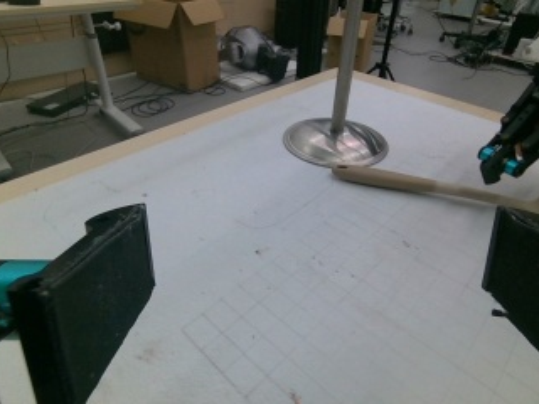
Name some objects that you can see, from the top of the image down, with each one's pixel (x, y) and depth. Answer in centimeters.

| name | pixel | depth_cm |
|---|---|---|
| metal stand | [460, 36] | 332.2 |
| cardboard box | [172, 42] | 210.2 |
| metal stand | [336, 142] | 51.3 |

